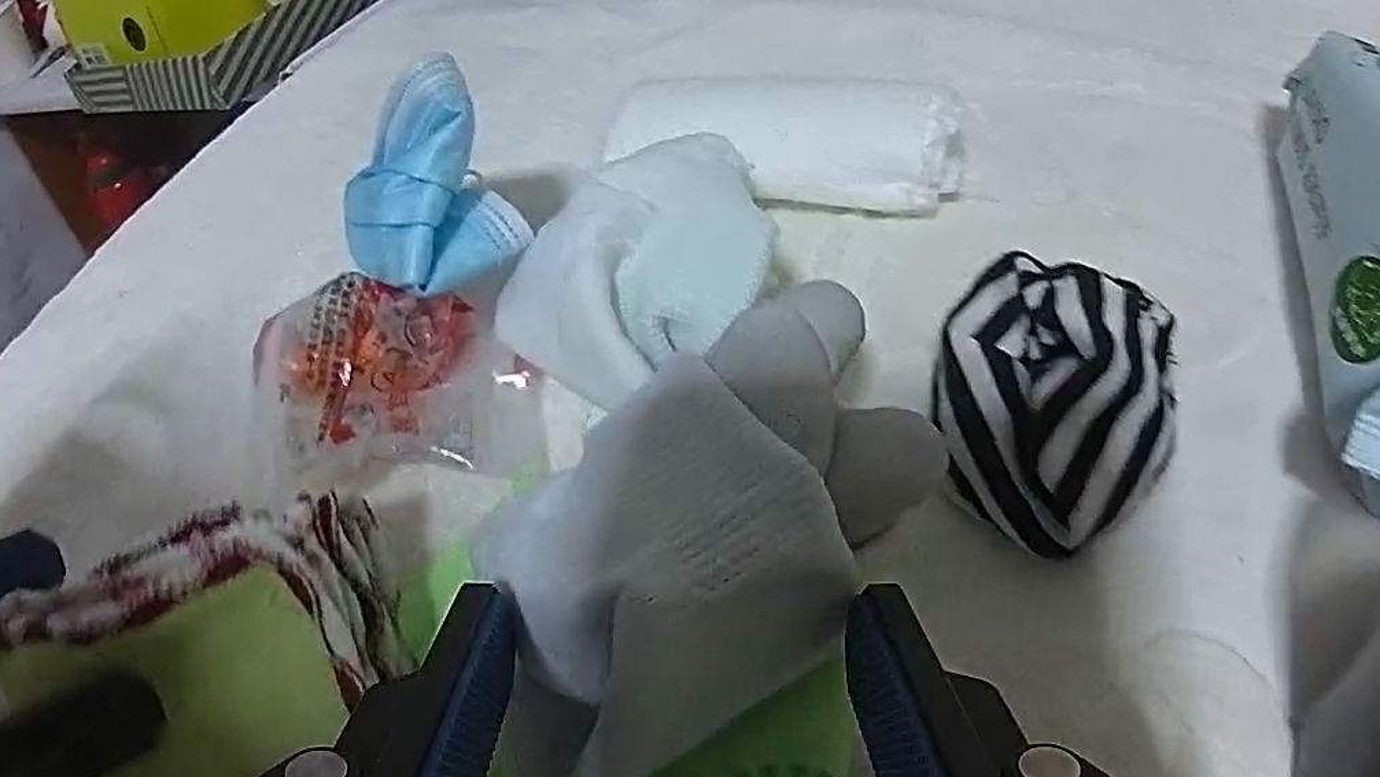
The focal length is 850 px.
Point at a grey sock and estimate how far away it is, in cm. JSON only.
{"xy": [692, 545], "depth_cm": 11.2}
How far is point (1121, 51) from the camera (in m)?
0.27
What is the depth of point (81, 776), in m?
0.10
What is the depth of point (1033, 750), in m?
0.08
